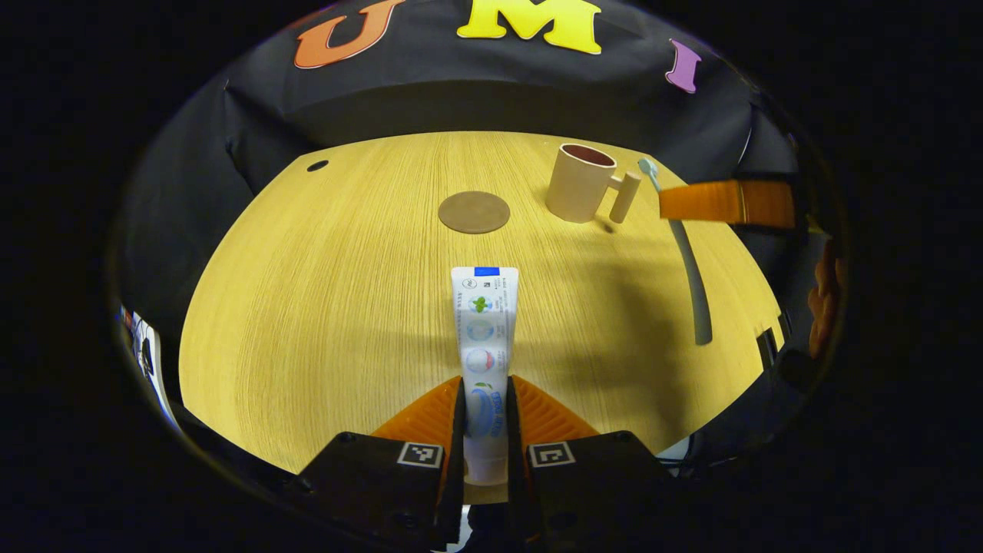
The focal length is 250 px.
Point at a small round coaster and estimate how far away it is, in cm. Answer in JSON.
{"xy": [472, 212], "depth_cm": 29.6}
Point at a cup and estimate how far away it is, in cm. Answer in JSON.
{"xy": [581, 179], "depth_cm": 24.9}
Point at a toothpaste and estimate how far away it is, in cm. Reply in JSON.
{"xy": [486, 285], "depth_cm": 11.9}
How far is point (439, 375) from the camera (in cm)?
17.9
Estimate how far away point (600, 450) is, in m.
0.06
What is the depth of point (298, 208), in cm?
29.3
